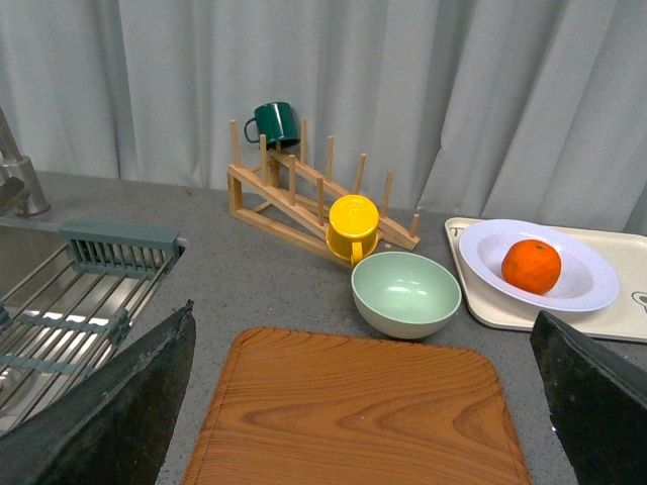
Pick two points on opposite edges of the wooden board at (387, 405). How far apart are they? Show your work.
Real span ≈ 31.0 cm
Endpoints: (209, 405), (506, 405)
Span in the image = 506 - 209 = 297 px
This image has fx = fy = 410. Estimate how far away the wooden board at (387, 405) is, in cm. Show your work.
Depth = focal length × real span / span in the image = 410 × 31.0 / 297 = 42.8 cm
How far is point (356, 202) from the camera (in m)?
0.55
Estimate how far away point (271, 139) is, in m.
0.71
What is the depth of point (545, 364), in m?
0.09
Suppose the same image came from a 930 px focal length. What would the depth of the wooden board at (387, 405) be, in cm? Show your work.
Depth = focal length × real span / span in the image = 930 × 31.0 / 297 = 97.1 cm
